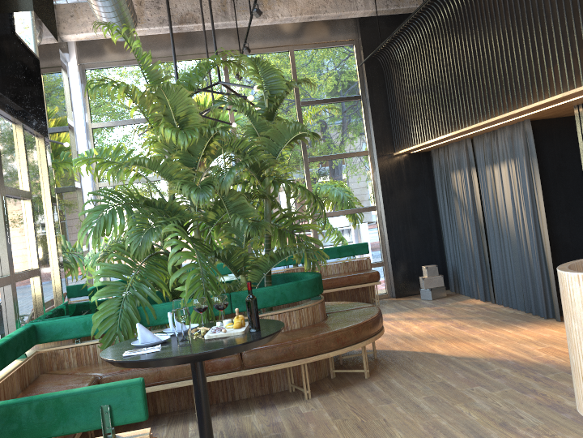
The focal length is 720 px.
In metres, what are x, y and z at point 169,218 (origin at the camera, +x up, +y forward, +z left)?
(0.01, 5.95, 0.99)

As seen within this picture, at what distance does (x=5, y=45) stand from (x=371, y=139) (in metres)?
5.78

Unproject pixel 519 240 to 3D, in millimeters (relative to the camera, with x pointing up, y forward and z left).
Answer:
(-232, 7666, -2461)

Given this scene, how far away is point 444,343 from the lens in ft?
22.3

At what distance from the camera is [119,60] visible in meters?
9.91

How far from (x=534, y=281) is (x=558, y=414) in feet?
10.7

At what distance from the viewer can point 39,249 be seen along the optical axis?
5751mm

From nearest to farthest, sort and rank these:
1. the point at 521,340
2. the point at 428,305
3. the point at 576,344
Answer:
the point at 576,344
the point at 521,340
the point at 428,305

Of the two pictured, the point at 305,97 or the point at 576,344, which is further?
the point at 305,97

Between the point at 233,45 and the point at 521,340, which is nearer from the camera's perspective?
the point at 521,340

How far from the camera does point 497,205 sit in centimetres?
811

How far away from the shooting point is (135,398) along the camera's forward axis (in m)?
2.94

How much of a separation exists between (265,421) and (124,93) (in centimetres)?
321

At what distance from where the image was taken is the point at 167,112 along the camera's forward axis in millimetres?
6403

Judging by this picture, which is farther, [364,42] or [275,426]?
[364,42]

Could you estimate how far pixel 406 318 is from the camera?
8477 mm

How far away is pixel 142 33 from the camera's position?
938 cm

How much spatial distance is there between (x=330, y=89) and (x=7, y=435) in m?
8.14

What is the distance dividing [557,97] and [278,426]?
3228mm

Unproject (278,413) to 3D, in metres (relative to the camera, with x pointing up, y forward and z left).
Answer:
(-1.39, 5.28, 0.08)

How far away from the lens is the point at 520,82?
20.1 ft

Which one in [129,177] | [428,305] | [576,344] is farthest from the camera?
[129,177]

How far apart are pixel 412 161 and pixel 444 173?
0.68m
